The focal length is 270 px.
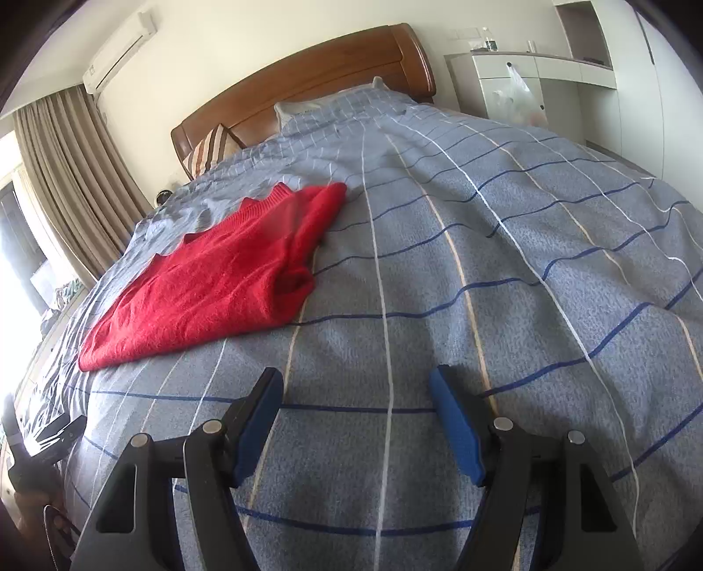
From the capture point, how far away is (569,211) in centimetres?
12.4

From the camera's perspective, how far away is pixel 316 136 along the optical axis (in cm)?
85.6

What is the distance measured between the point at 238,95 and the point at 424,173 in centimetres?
173.8

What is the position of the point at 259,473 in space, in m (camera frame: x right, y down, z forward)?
(-0.036, 0.065, 0.083)

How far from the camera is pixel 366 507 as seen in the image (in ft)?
0.214

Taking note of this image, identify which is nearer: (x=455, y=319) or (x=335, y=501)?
(x=335, y=501)

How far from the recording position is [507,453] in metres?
0.054

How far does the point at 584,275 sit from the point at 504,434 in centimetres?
8.8

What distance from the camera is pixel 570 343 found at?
0.259 ft

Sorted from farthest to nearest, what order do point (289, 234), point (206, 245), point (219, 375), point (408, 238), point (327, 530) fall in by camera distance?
point (206, 245) → point (289, 234) → point (408, 238) → point (219, 375) → point (327, 530)

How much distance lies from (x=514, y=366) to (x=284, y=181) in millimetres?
425

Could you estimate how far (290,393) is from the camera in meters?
0.107

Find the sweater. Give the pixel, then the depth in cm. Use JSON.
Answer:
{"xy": [219, 276], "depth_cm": 17.7}

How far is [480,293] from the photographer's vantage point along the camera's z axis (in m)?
0.111

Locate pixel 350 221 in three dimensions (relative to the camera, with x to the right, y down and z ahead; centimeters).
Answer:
(-0.3, -6.5, 21.3)

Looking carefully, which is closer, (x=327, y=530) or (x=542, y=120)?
(x=327, y=530)

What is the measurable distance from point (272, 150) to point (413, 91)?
0.948 meters

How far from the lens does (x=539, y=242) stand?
122mm
